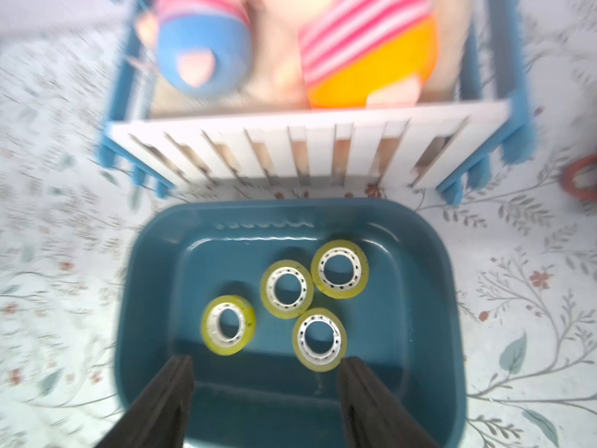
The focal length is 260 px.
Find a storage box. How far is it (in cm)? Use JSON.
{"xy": [145, 319], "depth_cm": 23.3}
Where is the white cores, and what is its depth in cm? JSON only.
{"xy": [318, 339], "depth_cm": 23.5}
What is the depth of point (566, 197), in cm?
21.7
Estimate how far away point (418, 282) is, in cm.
20.8
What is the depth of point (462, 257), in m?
0.225
